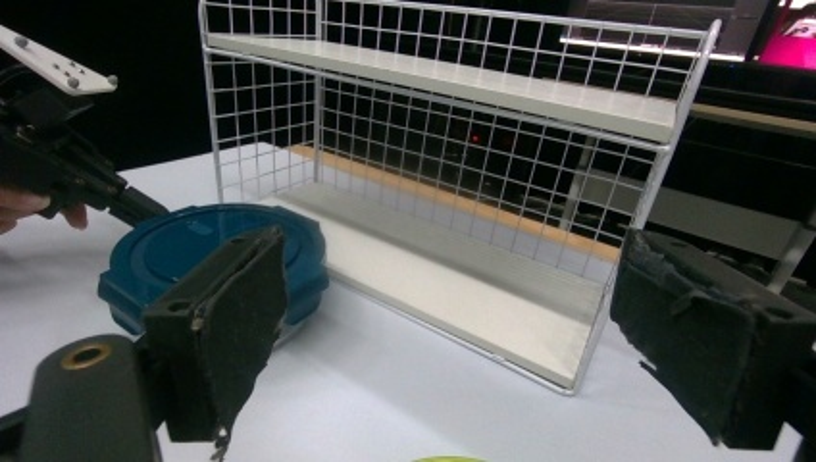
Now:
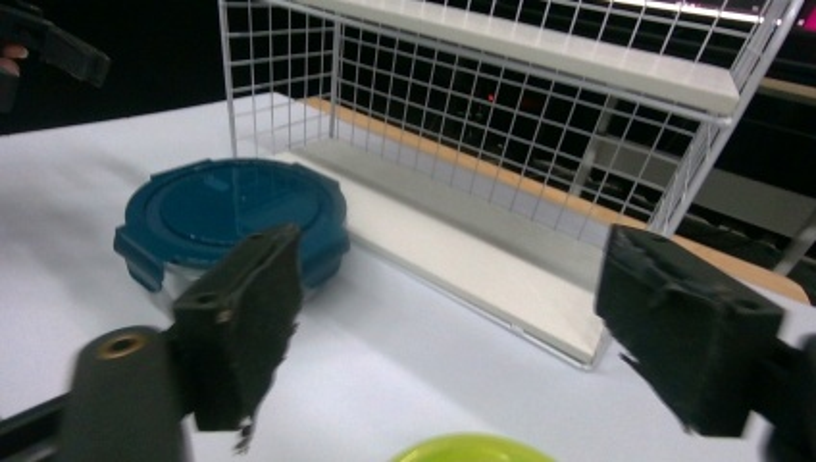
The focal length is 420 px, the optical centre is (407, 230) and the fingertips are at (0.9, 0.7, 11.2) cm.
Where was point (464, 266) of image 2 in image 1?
[444, 298]
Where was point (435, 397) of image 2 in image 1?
[416, 426]
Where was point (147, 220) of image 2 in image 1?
[131, 265]
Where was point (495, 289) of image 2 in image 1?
[475, 319]
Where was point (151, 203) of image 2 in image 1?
[135, 249]
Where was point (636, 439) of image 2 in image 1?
out of view
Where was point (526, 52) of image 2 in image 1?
[489, 96]
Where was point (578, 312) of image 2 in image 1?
[558, 339]
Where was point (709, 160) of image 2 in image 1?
[656, 184]
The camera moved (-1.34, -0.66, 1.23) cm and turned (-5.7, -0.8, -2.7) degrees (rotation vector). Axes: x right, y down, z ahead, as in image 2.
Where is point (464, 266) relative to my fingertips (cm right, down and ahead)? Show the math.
Same point in image 1: (444, 298)
Lens distortion: small
Without the rotation = (444, 298) rotated by (5.7, 0.8, 2.7) degrees = (447, 258)
Parallax in x = 447 - 464 = -17 px
Pixels from centre = 447 - 407 = 40 px
Depth = (focal length × move right - pixels from centre × move ahead) / parallax = (420 × (-1.34) - 40 × 1.23) / (-17) = (-562.8 - 49.2) / (-17) = -612 / (-17) = 36.0 cm
Right of the camera = (x - centre x) × depth / focal length = (464 - 407) × 36.0 / 420 = 4.9 cm
Down from the camera = (y - centre y) × depth / focal length = (266 - 230) × 36.0 / 420 = 3.1 cm
From the fingertips = (right, down, depth) - fingertips = (4.9, 3.1, 36.0) - (0.9, 0.7, 11.2) = (4.0, 2.4, 24.8) cm
Would the fingertips close on that exact spot? no
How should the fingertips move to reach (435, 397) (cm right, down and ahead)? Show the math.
Same point in image 1: (416, 426)
Lens distortion: small
Without the rotation = (416, 426) rotated by (5.7, 0.8, 2.7) degrees = (413, 378)
Parallax in x = 413 - 435 = -22 px
Pixels from centre = 413 - 407 = 6 px
Depth = (focal length × move right - pixels from centre × move ahead) / parallax = (420 × (-1.34) - 6 × 1.23) / (-22) = (-562.8 - 7.38) / (-22) = -570.18 / (-22) = 25.9 cm
Right of the camera = (x - centre x) × depth / focal length = (435 - 407) × 25.9 / 420 = 1.7 cm
Down from the camera = (y - centre y) × depth / focal length = (397 - 230) × 25.9 / 420 = 10.3 cm
From the fingertips = (right, down, depth) - fingertips = (1.7, 10.3, 25.9) - (0.9, 0.7, 11.2) = (0.8, 9.6, 14.7) cm
Would the fingertips close on that exact spot? no
